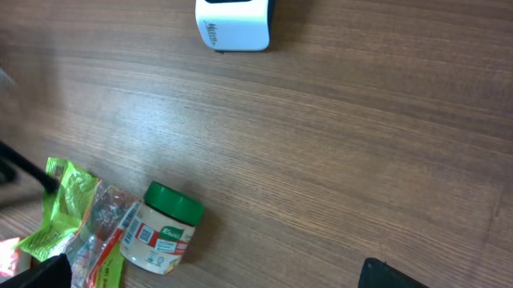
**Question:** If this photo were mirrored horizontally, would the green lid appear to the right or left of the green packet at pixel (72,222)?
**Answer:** left

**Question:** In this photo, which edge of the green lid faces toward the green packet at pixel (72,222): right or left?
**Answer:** left

